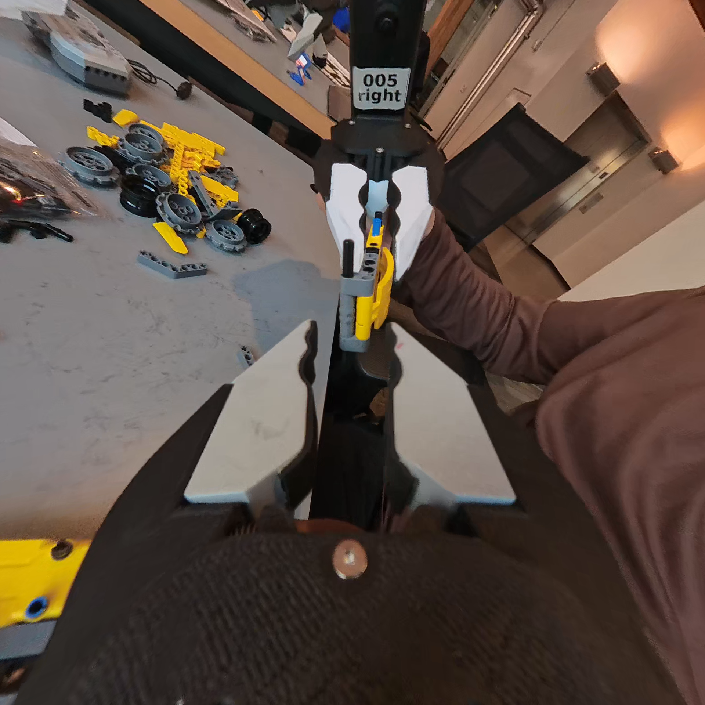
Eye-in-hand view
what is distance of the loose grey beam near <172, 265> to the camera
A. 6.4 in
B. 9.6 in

B

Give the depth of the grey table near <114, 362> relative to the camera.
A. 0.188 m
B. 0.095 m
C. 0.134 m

A

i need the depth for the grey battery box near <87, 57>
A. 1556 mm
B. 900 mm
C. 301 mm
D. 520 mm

C

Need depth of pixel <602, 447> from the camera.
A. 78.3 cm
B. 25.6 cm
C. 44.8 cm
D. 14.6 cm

B

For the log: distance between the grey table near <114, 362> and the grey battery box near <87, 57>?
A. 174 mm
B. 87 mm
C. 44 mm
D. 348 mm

D

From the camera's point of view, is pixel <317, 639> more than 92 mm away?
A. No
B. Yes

A

